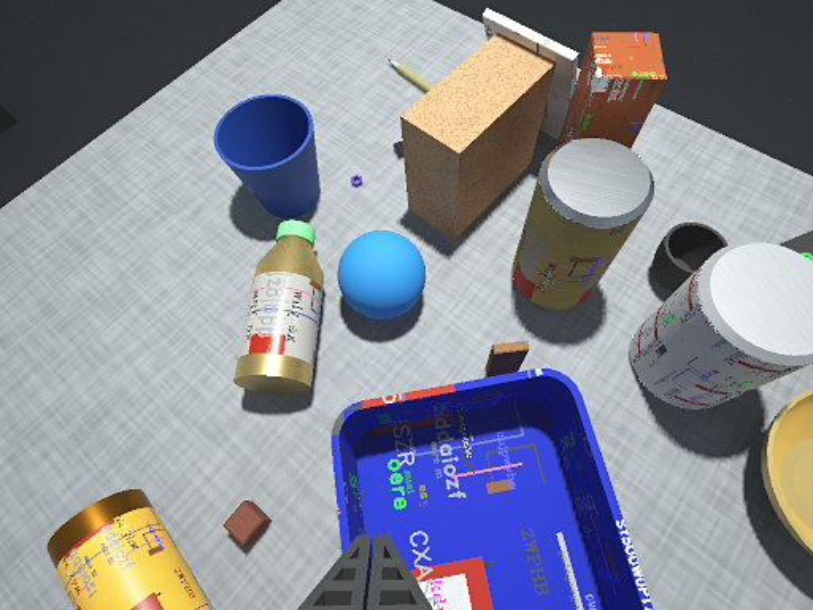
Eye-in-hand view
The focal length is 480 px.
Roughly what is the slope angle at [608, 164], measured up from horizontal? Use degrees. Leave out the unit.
0
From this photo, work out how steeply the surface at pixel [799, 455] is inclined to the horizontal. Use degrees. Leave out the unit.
2
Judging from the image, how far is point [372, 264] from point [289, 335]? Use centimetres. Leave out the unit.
7.5
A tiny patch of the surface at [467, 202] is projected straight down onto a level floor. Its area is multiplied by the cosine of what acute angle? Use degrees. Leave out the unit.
90
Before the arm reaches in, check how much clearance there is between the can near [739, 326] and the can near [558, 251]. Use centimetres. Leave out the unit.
4.2
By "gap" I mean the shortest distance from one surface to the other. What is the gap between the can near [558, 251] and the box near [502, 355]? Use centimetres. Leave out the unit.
5.1
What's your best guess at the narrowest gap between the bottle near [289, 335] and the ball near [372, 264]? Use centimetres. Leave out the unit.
1.4
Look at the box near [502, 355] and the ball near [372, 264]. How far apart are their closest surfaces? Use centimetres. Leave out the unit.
6.6
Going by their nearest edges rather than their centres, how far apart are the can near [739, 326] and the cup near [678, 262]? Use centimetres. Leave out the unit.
1.4
